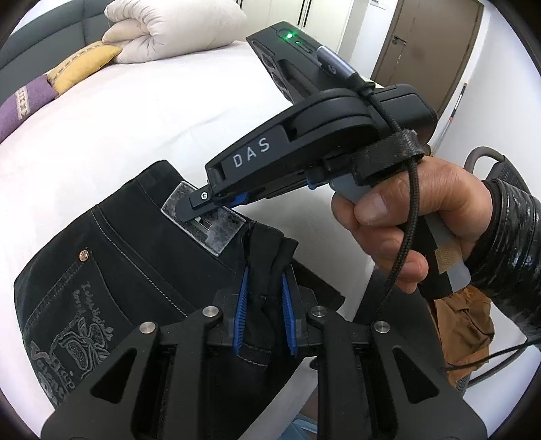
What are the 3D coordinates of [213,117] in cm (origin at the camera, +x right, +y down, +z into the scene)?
(-9.2, -18.3, 33.9)

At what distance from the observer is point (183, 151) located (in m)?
0.28

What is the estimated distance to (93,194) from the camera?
8.37 inches

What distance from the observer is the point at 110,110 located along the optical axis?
349 mm

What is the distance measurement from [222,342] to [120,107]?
0.53 m

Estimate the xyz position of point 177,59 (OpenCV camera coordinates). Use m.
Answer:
(-0.364, -0.668, 0.632)

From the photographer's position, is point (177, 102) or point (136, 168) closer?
point (136, 168)

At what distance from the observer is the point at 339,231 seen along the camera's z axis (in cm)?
22.7

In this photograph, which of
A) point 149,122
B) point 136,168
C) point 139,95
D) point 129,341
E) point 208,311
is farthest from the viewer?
point 139,95

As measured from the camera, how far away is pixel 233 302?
8.8cm

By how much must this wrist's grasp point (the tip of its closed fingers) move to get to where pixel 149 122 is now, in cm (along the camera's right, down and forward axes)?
(-21.3, -21.7, 18.9)

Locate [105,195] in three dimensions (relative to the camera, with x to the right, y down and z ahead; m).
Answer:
(-0.204, -0.031, 0.214)

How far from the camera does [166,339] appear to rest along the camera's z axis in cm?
6.4

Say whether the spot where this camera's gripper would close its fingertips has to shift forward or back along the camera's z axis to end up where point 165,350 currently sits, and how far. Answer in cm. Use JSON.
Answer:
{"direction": "back", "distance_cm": 6.8}

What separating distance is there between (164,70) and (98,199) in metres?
0.59

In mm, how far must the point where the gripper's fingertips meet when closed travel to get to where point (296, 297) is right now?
42

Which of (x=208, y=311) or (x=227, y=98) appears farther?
(x=227, y=98)

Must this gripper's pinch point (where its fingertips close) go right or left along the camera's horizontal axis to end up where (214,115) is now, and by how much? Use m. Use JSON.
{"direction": "left", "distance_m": 0.092}

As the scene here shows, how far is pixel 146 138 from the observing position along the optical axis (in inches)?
11.35

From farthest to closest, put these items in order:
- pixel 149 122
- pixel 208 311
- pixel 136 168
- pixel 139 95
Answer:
pixel 139 95 → pixel 149 122 → pixel 136 168 → pixel 208 311

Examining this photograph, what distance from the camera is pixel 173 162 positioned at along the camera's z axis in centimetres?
25.8

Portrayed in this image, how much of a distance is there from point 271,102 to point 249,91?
0.08 meters

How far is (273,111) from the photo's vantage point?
0.38m

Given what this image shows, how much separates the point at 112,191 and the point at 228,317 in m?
0.24

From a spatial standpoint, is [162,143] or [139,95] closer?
[162,143]

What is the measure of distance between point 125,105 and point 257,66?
0.47 m

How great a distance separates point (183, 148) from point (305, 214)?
0.20 metres
